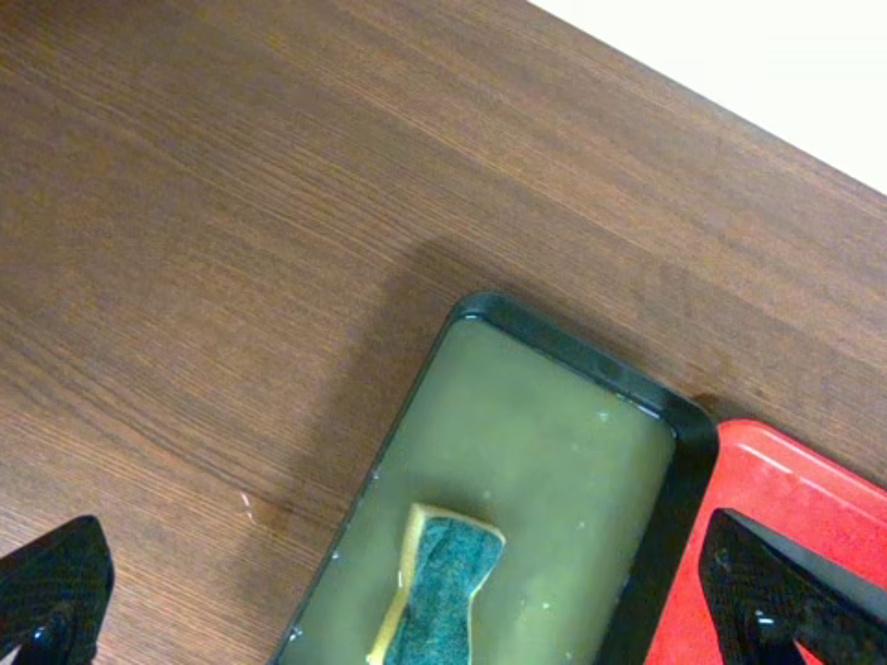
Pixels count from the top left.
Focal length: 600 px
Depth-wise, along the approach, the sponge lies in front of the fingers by 7.1in.
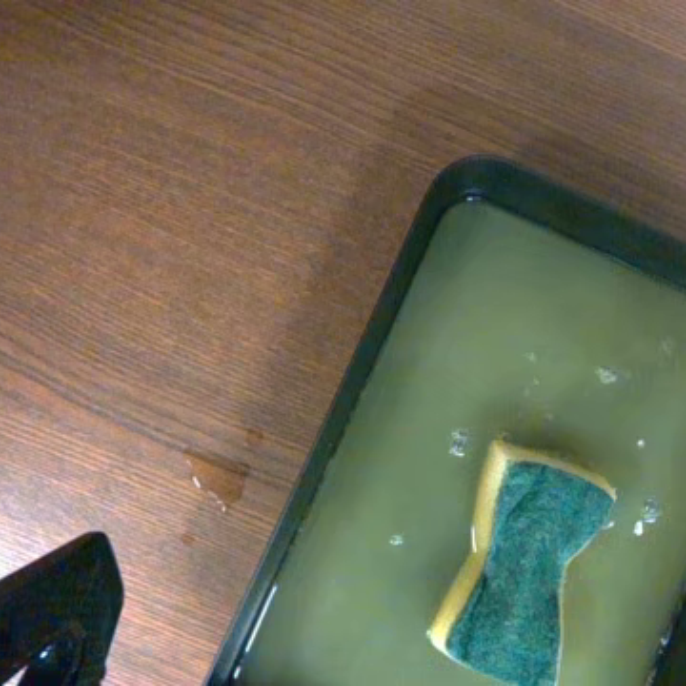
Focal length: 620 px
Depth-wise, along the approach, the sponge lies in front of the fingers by 5.1in.
